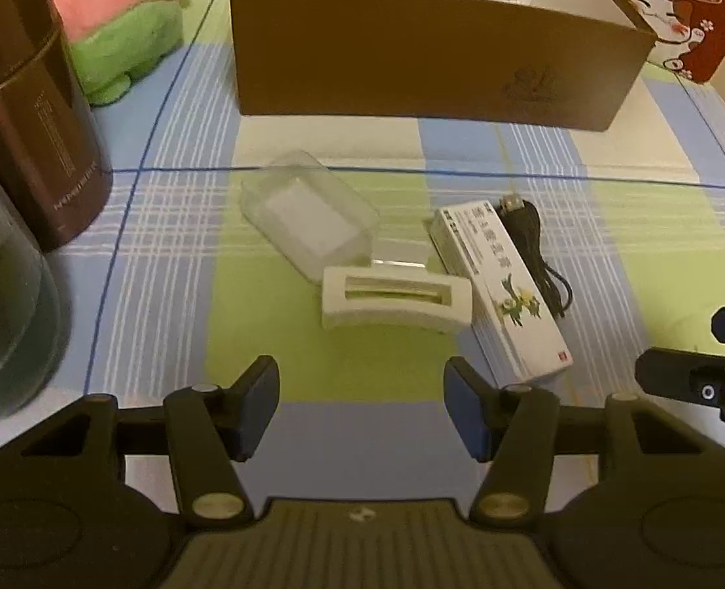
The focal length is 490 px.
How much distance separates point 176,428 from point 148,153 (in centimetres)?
31.8

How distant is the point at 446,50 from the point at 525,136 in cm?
11.3

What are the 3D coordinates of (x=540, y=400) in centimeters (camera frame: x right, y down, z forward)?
(3.8, 2.3, 9.7)

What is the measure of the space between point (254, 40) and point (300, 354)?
0.713 feet

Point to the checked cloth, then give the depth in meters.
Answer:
[165,251], 0.301 meters

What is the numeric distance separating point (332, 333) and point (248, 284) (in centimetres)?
6.1

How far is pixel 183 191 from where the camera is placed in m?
0.326

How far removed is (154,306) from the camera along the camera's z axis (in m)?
0.280

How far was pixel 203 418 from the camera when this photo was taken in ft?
0.290

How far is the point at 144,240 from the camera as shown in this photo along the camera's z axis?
30.3cm

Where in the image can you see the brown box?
(428, 61)

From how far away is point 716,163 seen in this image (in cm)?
41.0

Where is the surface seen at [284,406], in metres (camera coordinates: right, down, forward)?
(-0.042, 0.062, 0.260)

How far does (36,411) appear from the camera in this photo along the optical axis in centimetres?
23.4

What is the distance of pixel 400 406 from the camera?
0.266 metres

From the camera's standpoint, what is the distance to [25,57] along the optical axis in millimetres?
184

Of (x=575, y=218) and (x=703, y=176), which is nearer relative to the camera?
(x=575, y=218)

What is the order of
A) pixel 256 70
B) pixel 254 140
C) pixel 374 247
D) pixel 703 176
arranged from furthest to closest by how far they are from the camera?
pixel 703 176
pixel 254 140
pixel 256 70
pixel 374 247
